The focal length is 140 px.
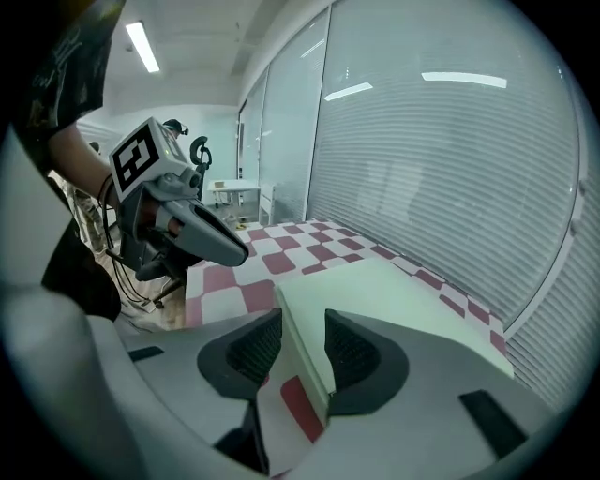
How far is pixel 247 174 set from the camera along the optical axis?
212.5 cm

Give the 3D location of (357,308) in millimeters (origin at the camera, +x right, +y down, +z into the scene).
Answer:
(74, 92, 168)

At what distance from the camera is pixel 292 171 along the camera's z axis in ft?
3.274

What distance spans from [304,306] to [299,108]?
1192 mm

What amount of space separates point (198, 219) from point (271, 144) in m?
1.445

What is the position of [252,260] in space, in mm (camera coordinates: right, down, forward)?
(-122, 53, 341)

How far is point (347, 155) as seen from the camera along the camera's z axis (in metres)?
0.596

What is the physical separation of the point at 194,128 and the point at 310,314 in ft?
11.301

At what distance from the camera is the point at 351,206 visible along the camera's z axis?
638 millimetres

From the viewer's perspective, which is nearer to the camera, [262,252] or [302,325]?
[302,325]

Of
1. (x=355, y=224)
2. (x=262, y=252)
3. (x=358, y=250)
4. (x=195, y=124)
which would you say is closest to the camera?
(x=262, y=252)

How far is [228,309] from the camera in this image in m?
0.207

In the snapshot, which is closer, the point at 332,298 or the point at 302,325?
the point at 302,325

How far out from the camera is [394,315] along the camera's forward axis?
157 mm

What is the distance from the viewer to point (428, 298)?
0.179 meters

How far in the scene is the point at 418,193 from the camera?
38.7 centimetres

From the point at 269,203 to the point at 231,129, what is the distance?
2.373m

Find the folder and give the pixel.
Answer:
(402,308)
